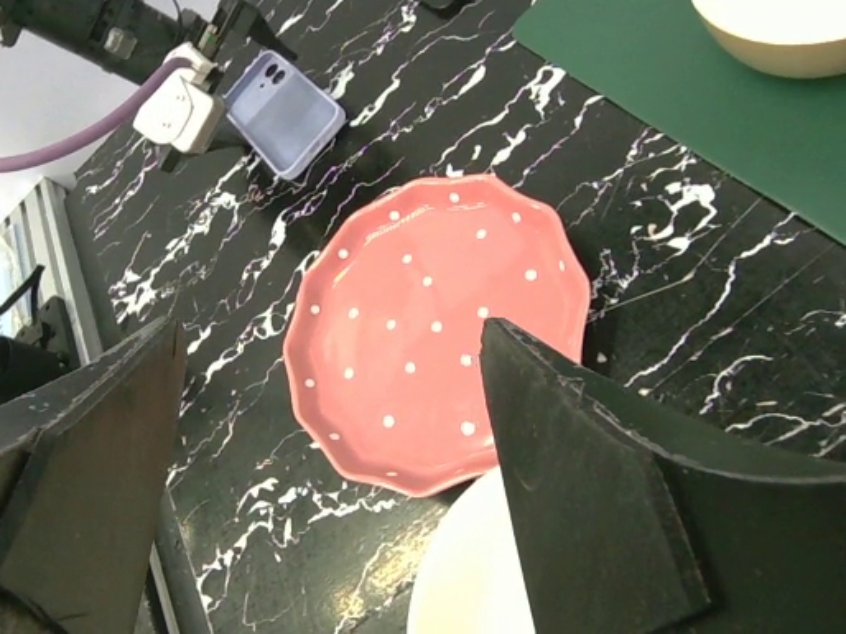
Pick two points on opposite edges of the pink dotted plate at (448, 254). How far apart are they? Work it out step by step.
Actual size ≈ 19.0 cm
Edge pixels: (330, 459), (532, 201)
Apparent size = √((532 − 330)² + (459 − 201)²) = 328 px
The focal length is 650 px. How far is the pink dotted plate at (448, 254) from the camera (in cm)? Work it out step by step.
Distance from the camera = focal length × actual size ÷ apparent size = 650 × 19.0 ÷ 328 = 37.7 cm
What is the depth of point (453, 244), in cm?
40.6
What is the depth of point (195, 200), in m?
0.596
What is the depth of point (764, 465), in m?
0.064
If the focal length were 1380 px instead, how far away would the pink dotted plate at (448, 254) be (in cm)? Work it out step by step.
Distance from the camera = focal length × actual size ÷ apparent size = 1380 × 19.0 ÷ 328 = 79.9 cm
